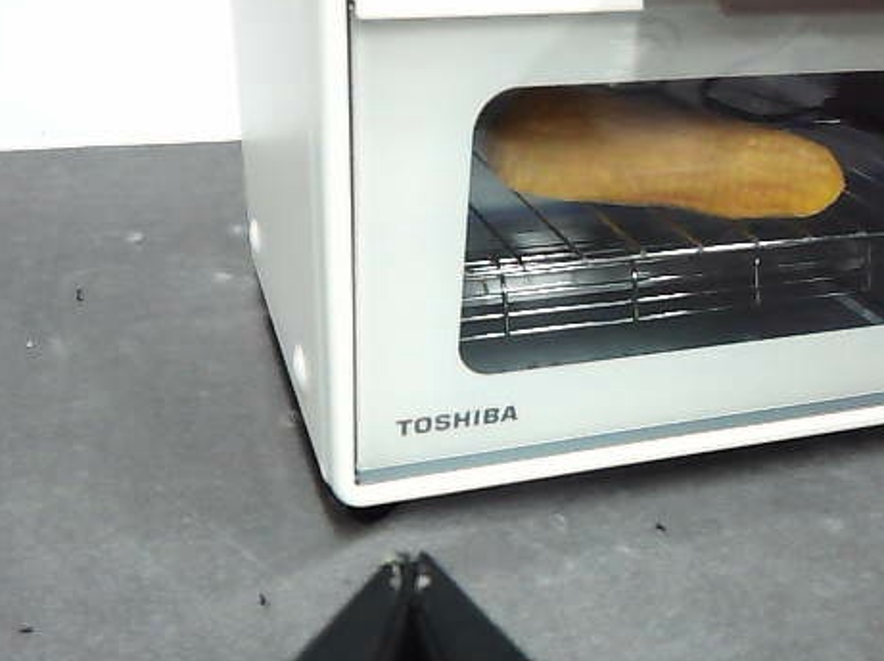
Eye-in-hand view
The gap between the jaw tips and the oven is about 243 mm.
